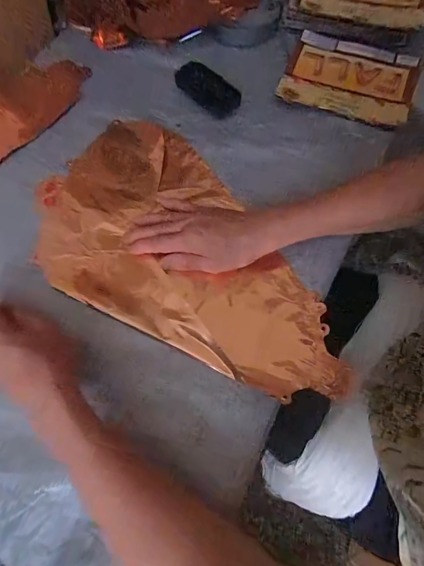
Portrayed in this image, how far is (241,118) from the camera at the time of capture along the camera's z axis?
47.3cm

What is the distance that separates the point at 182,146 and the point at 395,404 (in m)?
0.44

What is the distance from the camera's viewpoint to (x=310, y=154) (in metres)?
0.45

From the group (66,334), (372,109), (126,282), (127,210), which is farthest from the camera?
(372,109)

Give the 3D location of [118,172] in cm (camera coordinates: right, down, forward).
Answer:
(-13.2, -15.6, 44.8)

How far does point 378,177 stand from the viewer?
1.177ft

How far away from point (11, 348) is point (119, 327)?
0.11 m

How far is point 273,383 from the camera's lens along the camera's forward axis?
33.3 cm

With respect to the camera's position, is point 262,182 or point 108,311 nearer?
point 108,311

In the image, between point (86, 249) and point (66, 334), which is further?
point (86, 249)

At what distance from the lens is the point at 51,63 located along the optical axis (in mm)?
545

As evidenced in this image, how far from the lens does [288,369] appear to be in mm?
339

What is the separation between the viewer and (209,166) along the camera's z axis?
1.468 ft

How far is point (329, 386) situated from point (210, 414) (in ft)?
0.41

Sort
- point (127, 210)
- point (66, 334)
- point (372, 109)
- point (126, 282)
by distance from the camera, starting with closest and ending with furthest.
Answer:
point (66, 334) → point (126, 282) → point (127, 210) → point (372, 109)

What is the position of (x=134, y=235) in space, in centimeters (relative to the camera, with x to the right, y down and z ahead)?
(-10.0, -6.1, 40.6)

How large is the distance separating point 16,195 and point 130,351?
0.28m

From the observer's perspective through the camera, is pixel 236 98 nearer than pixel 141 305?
No

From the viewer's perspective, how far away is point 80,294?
1.235 feet

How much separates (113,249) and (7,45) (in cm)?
42.9

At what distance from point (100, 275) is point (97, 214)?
91 mm

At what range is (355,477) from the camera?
369mm

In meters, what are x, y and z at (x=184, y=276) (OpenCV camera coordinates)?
(-0.032, -0.008, 0.379)
